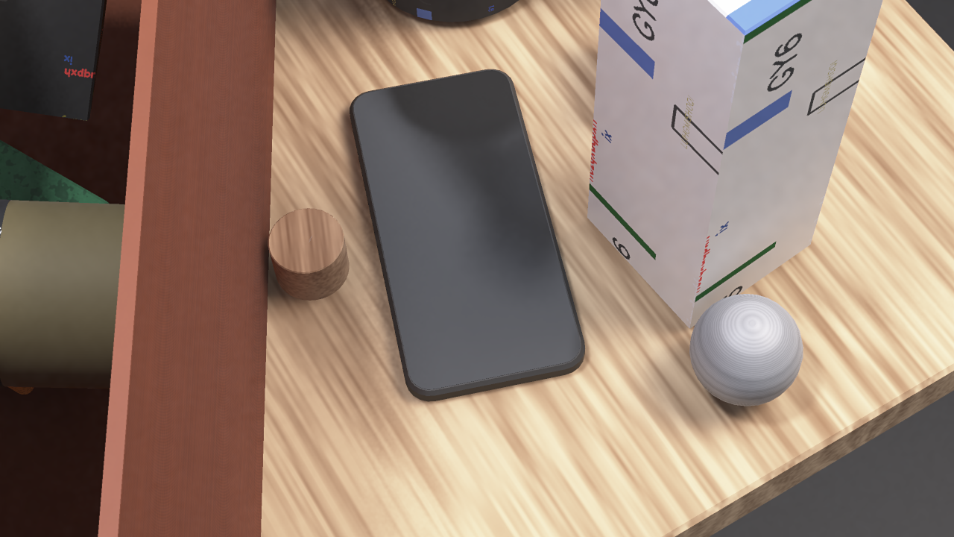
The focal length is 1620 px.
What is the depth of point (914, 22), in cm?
72.2
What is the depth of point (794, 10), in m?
0.493
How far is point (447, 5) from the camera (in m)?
0.711
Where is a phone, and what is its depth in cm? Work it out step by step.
Location: (464, 236)
Edge pixels: (378, 251), (549, 215)
Size in the image = √((549 − 378)² + (251 − 215)²) = 175 px
Physical size ≈ 7.2 cm
Depth = focal length × physical size / size in the image = 1620 × 7.2 / 175 = 66.7 cm
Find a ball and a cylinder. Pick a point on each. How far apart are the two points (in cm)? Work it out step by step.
Ball: pixel (746, 350), depth ≈ 59.8 cm
Cylinder: pixel (308, 253), depth ≈ 64.4 cm
Gap across the image ≈ 17.0 cm
Depth gap = 64.4 − 59.8 = 4.6 cm
Straight-line distance = √(gap across the image² + depth gap²) = √(17.0² + 4.6²) = 17.6 cm
